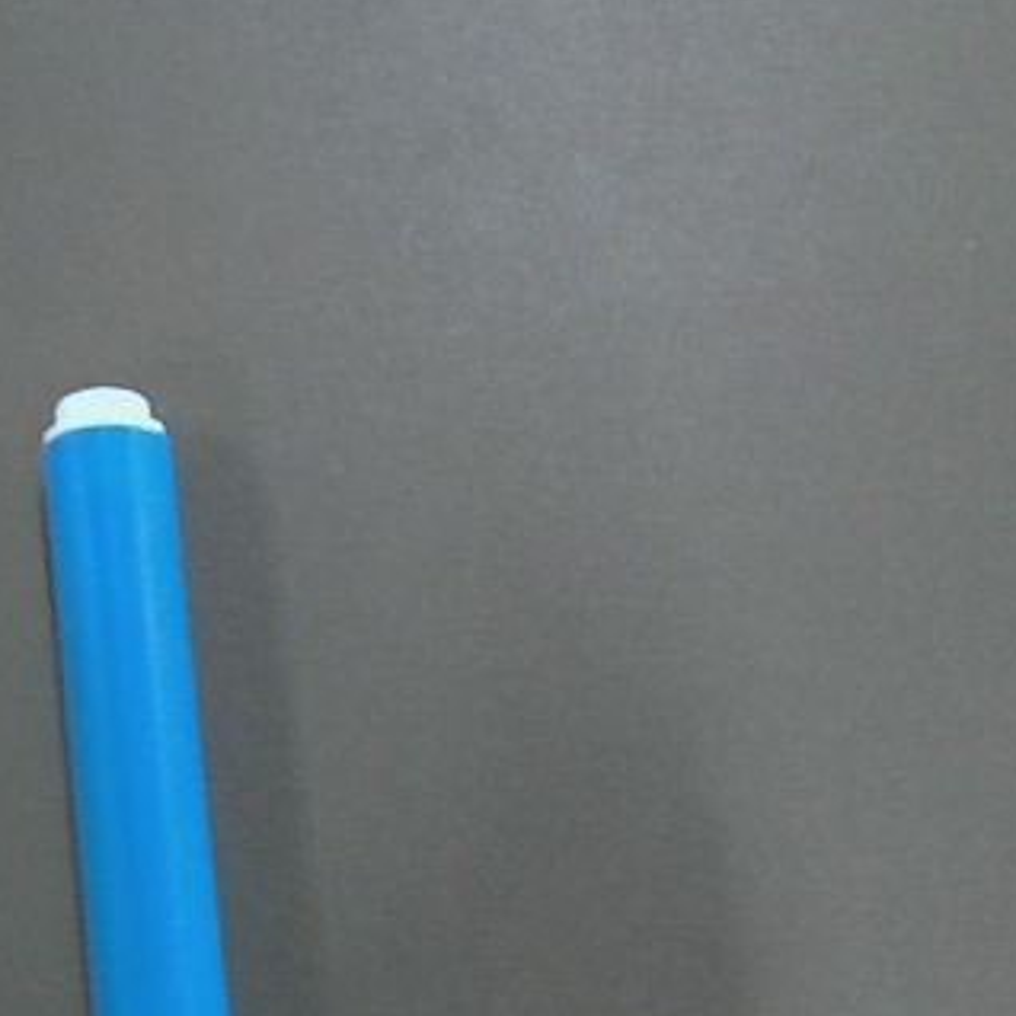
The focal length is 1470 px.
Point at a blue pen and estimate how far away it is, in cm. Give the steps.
Position in the image: (116, 570)
Edges: (78, 854), (209, 841)
Span in pixels = √((209 - 78)² + (854 - 841)²) = 132 px
True span ≈ 1.5 cm
Distance = focal length · true span / span in pixels = 1470 · 1.5 / 132 = 16.7 cm
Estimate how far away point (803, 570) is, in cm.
18.6
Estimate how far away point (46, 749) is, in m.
0.183
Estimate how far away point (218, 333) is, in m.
0.194
